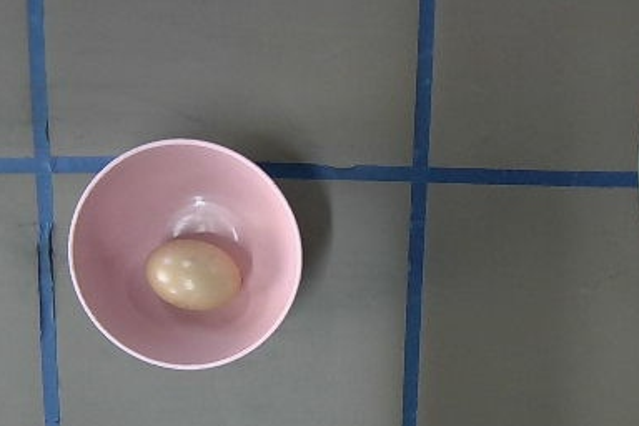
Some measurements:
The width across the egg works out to 57mm.
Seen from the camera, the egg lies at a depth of 463mm.
